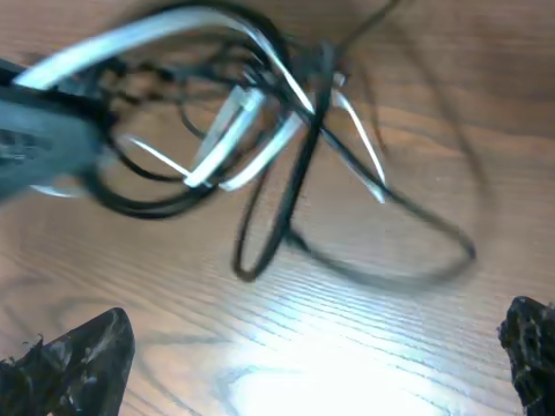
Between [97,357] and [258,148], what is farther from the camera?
[258,148]

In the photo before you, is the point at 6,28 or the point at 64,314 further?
the point at 6,28

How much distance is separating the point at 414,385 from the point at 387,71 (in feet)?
0.774

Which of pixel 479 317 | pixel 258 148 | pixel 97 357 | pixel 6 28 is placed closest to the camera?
pixel 97 357

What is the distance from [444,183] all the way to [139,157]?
282 millimetres

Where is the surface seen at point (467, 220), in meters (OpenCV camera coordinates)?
(0.135, 0.009, 0.255)

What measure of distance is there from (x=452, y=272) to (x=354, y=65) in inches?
6.94

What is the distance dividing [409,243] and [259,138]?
0.151m

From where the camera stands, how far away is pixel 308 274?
30.0 centimetres

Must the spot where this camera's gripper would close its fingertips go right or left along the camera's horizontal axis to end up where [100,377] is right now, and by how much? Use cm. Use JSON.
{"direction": "left", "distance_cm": 4.7}

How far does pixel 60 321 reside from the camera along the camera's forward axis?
0.406 m

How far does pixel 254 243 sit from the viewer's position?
0.322m

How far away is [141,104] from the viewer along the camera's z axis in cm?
38.2

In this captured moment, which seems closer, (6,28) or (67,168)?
(67,168)

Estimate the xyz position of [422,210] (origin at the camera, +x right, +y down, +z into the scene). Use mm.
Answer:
(107, 2, 268)

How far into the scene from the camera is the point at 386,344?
0.893 ft

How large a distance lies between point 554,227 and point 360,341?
0.157 meters

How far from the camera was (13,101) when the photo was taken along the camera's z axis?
4.26 inches

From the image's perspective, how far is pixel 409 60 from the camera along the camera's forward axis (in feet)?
0.912

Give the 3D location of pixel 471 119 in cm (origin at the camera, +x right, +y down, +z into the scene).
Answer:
(13.9, -6.4, 25.8)

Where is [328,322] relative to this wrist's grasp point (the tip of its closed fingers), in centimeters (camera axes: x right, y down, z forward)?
(3.3, 5.5, 19.6)

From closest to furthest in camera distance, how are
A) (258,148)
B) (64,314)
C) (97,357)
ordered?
(97,357) → (258,148) → (64,314)

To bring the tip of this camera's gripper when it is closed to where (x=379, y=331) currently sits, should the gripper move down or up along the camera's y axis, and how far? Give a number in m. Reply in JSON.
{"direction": "down", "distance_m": 0.058}

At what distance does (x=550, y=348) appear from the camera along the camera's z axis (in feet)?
0.236

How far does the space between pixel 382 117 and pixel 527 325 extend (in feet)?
0.746

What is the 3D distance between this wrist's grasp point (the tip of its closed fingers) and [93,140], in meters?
0.088

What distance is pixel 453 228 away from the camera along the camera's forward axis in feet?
0.848
